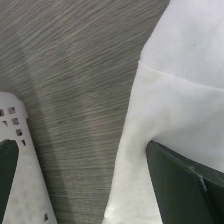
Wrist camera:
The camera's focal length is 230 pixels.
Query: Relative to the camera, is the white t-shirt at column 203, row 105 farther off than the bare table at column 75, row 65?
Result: no
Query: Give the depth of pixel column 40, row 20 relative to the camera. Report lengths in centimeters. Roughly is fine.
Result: about 19 cm
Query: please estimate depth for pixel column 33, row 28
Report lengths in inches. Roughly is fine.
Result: about 8 in
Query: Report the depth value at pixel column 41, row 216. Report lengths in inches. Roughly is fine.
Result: about 8 in
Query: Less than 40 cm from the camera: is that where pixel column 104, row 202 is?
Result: yes
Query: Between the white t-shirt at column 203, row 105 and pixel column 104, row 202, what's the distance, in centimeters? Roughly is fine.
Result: about 12 cm
